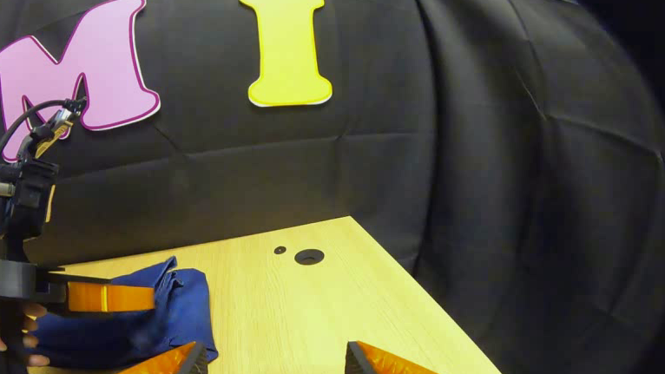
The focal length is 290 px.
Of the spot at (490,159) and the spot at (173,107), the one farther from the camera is the spot at (490,159).
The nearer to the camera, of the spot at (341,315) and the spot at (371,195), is the spot at (341,315).
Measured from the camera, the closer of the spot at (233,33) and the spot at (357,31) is the spot at (233,33).
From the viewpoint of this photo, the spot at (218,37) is three hundred ninety-eight millimetres away.
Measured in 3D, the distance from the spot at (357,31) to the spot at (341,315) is five hundred eighty-two millimetres.
